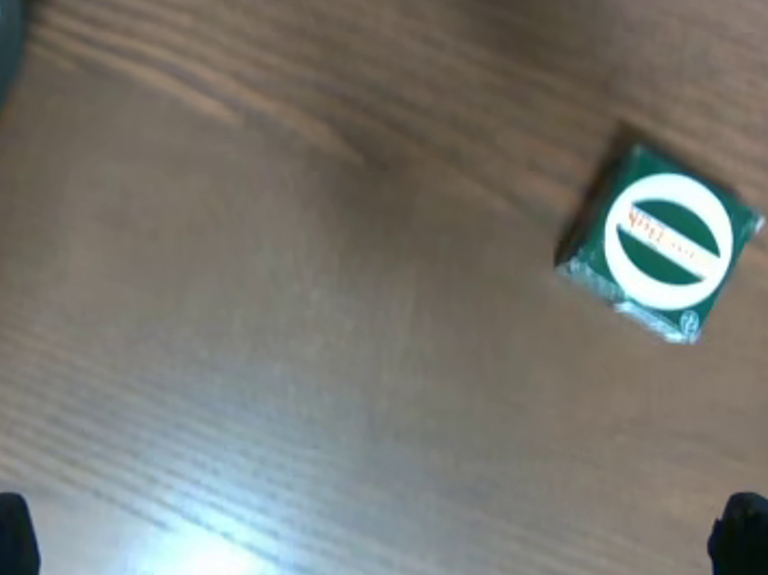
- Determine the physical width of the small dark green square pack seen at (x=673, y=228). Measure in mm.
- 64 mm
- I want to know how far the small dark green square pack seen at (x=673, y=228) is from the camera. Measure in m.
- 0.299 m
